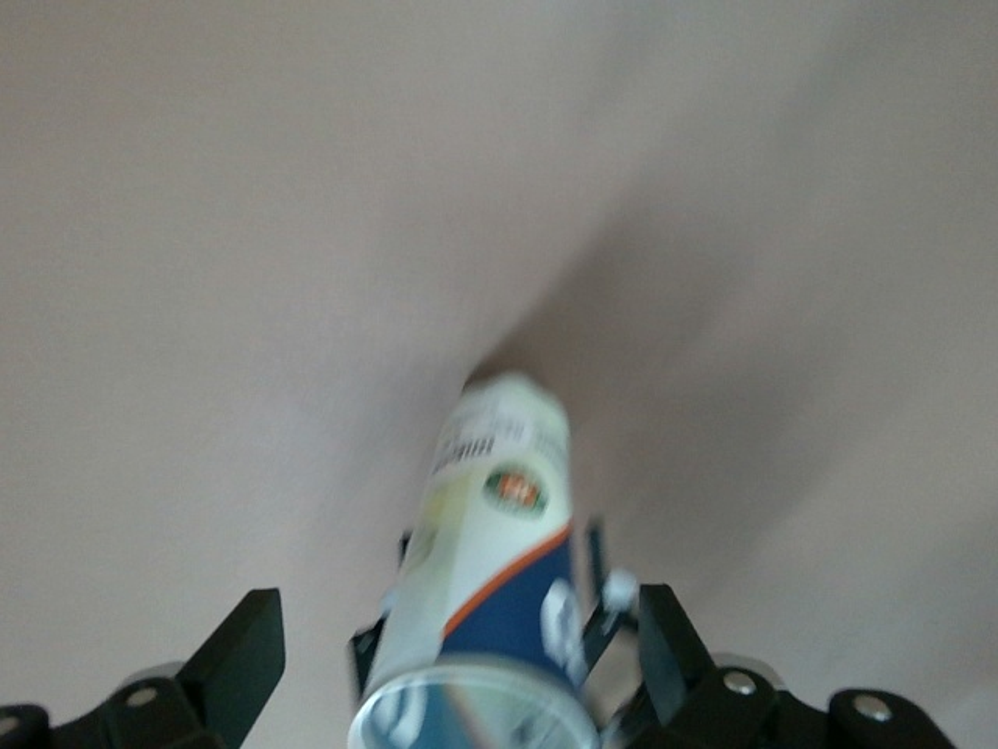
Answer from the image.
Check whether the can at column 479, row 662 sits less than 50 mm away from the jaw tips.
=> yes
